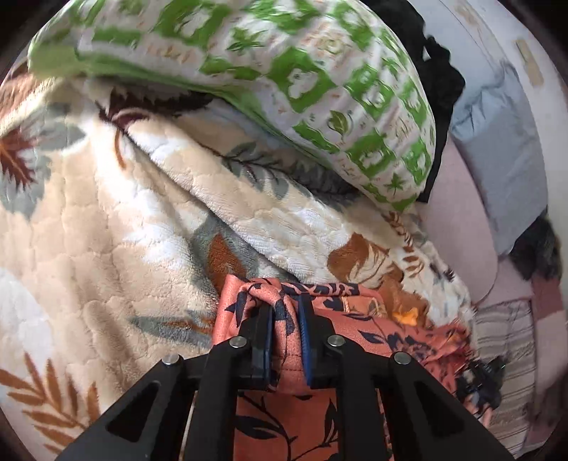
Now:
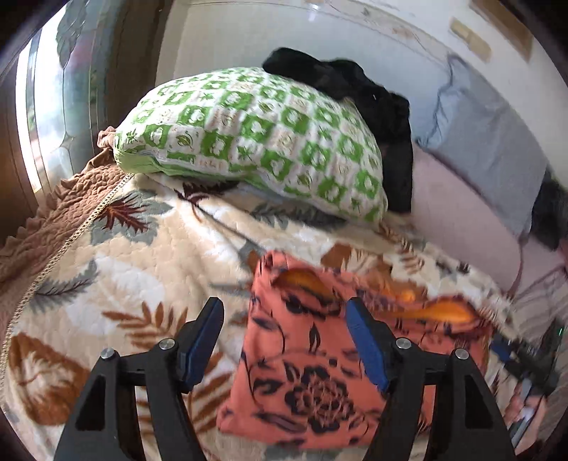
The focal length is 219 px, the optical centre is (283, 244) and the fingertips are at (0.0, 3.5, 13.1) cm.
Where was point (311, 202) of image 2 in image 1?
[333, 161]
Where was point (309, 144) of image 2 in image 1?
[367, 69]
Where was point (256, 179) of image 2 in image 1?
[246, 100]
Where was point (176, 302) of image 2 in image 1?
[74, 366]
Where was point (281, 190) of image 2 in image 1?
[290, 129]
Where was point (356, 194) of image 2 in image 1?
[402, 171]
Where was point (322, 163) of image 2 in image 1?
[378, 106]
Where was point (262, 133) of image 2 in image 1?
[295, 18]
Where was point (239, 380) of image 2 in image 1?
out of view
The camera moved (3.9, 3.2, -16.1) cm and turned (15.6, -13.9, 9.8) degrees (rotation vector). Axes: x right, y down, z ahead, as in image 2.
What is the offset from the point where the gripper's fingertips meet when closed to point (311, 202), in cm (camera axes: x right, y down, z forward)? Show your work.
In image 1: (333, 161)
Lens distortion: small
With the camera's turn undone = (333, 161) rotated by (-15.6, 13.9, -9.8) degrees = (377, 209)
Parallax in x = 377 - 311 = 66 px
Pixels from centre = 377 - 283 = 94 px
Depth = (focal length × move right - pixels from centre × move ahead) / parallax = (219 × 3.9 - 94 × (-16.1)) / 66 = (854.1 - (-1513.4)) / 66 = 2367.5 / 66 = 35.9 cm
Right of the camera ≈ 4.8 cm
Down from the camera ≈ -7.0 cm
From the fingertips = (right, down, depth) - fingertips = (4.8, -7.0, 35.9) - (0.0, 3.5, 13.1) = (4.8, -10.5, 22.8) cm
Would the fingertips close on that exact spot? no
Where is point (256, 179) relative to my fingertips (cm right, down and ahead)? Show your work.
In image 1: (246, 100)
Lens distortion: too large to triangulate
Estimated depth ≈ 33.6 cm
Right of the camera ≈ -4.3 cm
Down from the camera ≈ -10.2 cm
From the fingertips = (right, down, depth) - fingertips = (-4.3, -10.2, 33.6) - (0.0, 3.5, 13.1) = (-4.3, -13.7, 20.5) cm
Would the fingertips close on that exact spot? no
